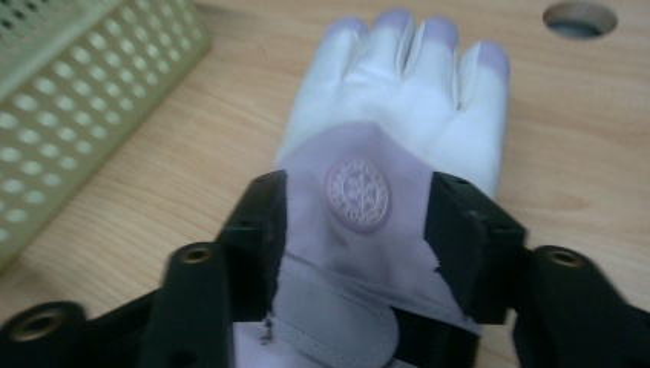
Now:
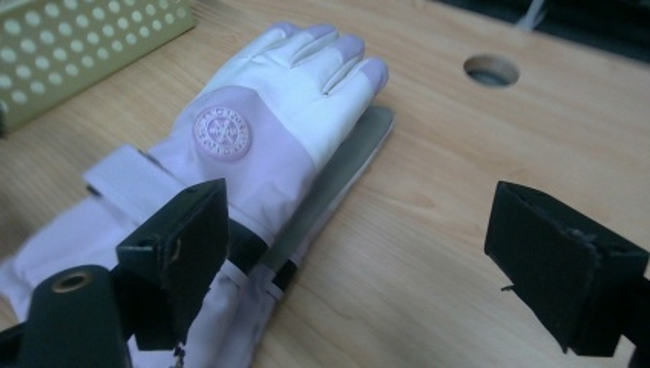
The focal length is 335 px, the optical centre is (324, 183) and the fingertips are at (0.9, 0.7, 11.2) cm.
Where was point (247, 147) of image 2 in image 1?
[389, 203]
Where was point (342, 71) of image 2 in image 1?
[456, 70]
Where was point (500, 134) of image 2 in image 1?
[626, 95]
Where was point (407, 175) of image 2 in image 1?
[537, 173]
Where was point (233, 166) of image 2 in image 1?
[382, 233]
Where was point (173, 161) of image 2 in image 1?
[307, 243]
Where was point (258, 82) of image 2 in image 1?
[371, 110]
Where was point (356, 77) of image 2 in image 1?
[481, 75]
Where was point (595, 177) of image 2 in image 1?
out of view
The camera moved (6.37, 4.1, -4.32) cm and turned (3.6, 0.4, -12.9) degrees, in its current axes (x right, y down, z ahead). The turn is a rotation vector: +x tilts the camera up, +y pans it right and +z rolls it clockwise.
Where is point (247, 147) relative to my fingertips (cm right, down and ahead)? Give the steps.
Match in image 1: (389, 203)
Lens distortion: small
Corrected for the turn = (389, 203) rotated by (-3.6, -0.4, 12.9) degrees = (379, 238)
Shift in x = 379 - 247 = 132 px
Pixels from centre = 379 - 324 = 55 px
Depth = (focal length * move right - pixels from centre * move ahead) / shift = (335 * 6.37 - 55 * (-4.32)) / 132 = (2133.95 - (-237.6)) / 132 = 2371.55 / 132 = 18.0 cm
Right of the camera = (x - centre x) * depth / focal length = (247 - 324) * 18.0 / 335 = -4.1 cm
Down from the camera = (y - centre y) * depth / focal length = (147 - 183) * 18.0 / 335 = -1.9 cm
Offset = (right, down, depth) - fingertips = (-4.1, -1.9, 18.0) - (0.9, 0.7, 11.2) = (-5.0, -2.6, 6.8) cm
Between the fingers? no
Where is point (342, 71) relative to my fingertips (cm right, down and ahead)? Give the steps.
Match in image 1: (456, 70)
Lens distortion: small
Corrected for the turn = (456, 70) rotated by (-3.6, -0.4, 12.9) degrees = (470, 124)
Shift in x = 470 - 342 = 128 px
Pixels from centre = 470 - 324 = 146 px
Depth = (focal length * move right - pixels from centre * move ahead) / shift = (335 * 6.37 - 146 * (-4.32)) / 128 = (2133.95 - (-630.72)) / 128 = 2764.67 / 128 = 21.6 cm
Right of the camera = (x - centre x) * depth / focal length = (342 - 324) * 21.6 / 335 = 1.2 cm
Down from the camera = (y - centre y) * depth / focal length = (71 - 183) * 21.6 / 335 = -7.2 cm
Offset = (right, down, depth) - fingertips = (1.2, -7.2, 21.6) - (0.9, 0.7, 11.2) = (0.3, -7.9, 10.4) cm
Between the fingers? no
